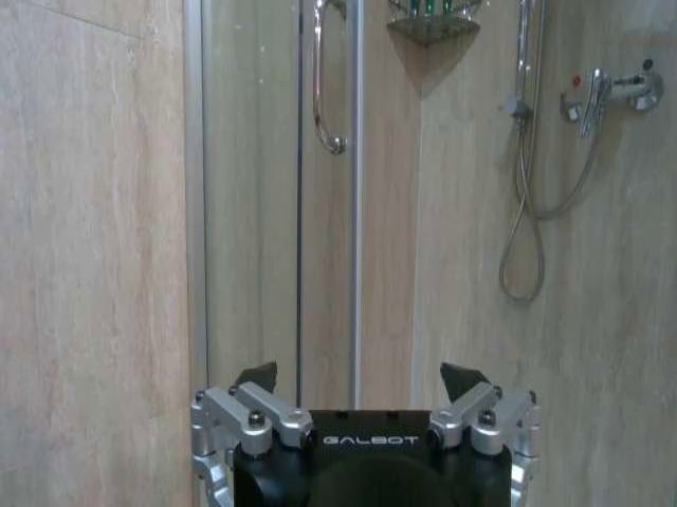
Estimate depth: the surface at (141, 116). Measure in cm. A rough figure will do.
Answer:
Approximately 69 cm.
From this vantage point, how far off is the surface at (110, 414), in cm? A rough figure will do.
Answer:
Estimated at 70 cm.
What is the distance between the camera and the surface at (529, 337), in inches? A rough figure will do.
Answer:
The depth is 41 in.
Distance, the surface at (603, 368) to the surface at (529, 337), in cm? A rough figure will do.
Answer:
19 cm
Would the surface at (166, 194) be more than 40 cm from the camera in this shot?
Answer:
Yes.
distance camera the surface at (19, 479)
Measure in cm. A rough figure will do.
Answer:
It's about 62 cm away.
